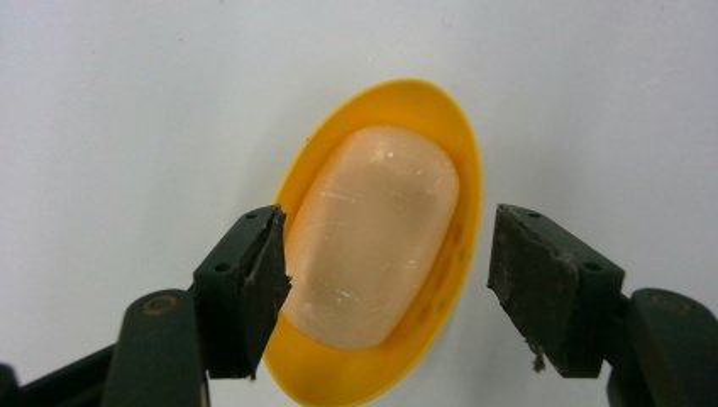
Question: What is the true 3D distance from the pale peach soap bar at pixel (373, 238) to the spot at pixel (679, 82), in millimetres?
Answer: 178 mm

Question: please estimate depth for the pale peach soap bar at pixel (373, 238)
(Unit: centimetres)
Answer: 14.4 cm

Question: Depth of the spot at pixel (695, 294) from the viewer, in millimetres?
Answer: 185 mm

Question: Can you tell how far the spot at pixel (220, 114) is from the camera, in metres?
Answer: 0.198 m

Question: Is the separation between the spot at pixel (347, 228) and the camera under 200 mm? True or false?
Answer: true

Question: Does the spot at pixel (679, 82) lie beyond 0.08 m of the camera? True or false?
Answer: true

